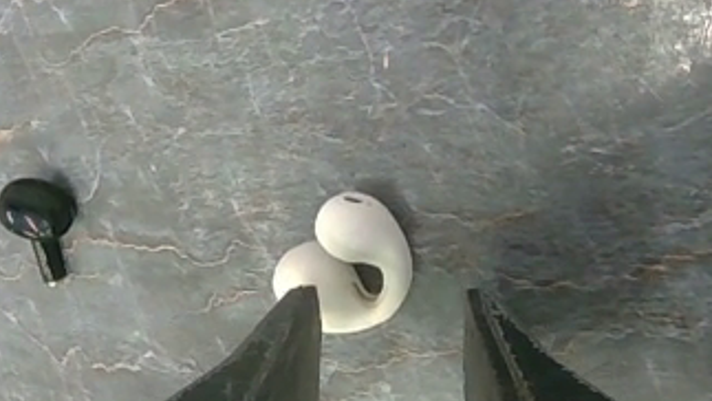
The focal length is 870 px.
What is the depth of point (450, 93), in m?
0.143
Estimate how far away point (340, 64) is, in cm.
15.4
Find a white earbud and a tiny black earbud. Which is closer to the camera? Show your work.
White earbud: at (356, 230), depth: about 15.5 cm
Tiny black earbud: at (38, 210), depth: about 21.2 cm
Comparison: 15.5 < 21.2
Closer: white earbud
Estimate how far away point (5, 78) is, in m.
0.219
